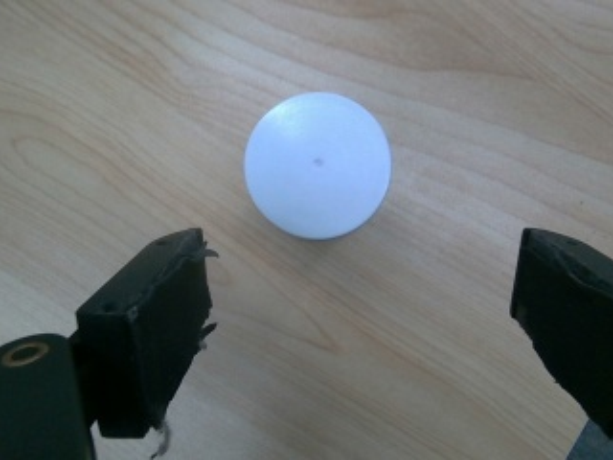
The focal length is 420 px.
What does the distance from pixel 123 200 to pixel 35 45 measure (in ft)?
0.238

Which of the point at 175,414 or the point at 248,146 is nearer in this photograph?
the point at 248,146

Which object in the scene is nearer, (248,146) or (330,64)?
(248,146)

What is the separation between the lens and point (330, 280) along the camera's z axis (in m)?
0.164

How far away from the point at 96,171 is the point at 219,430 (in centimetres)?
11.2

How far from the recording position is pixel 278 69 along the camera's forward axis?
167mm

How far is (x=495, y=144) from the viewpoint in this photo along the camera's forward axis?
16.3 centimetres

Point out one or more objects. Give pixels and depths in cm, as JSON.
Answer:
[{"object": "white disc", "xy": [318, 161], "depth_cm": 11.3}]

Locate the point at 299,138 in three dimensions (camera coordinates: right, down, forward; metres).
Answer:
(-0.002, -0.025, 0.113)

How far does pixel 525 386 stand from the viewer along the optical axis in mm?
159

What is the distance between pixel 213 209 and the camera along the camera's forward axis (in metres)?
0.166

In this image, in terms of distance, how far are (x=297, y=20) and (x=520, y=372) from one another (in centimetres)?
16.6

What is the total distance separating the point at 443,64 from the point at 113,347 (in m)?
0.156

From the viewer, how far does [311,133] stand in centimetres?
11.3

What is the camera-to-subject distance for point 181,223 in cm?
16.7

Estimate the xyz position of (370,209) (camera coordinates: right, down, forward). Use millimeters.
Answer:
(17, -5, 111)

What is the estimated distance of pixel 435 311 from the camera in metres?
0.162
